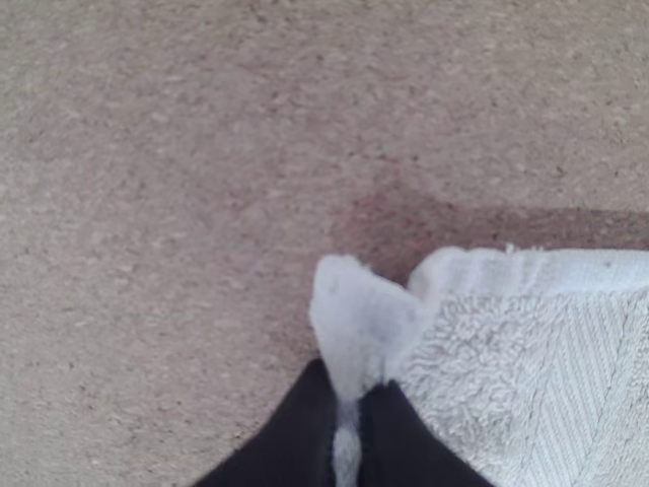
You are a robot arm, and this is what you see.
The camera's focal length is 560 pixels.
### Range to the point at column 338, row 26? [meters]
0.081 meters.

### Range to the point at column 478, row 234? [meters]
0.094 meters.

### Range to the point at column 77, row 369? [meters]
0.100 meters.

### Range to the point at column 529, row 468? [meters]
0.128 meters.

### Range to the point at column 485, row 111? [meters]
0.087 meters.

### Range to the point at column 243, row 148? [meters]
0.087 meters.

